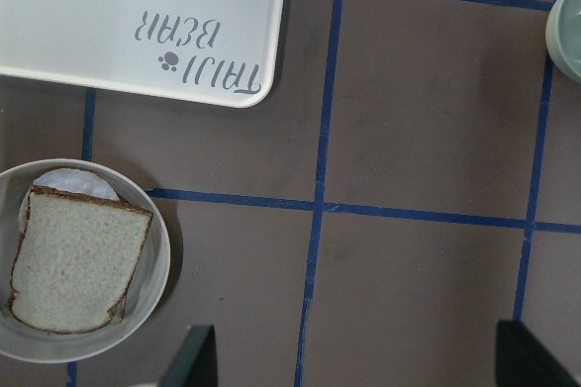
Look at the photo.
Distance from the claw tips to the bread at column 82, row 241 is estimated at 0.392 m.
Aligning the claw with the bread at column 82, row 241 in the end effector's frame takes 0.251 m to the left and 0.044 m down.
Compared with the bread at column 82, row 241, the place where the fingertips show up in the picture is lower.
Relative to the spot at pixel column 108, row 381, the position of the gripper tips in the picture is higher.
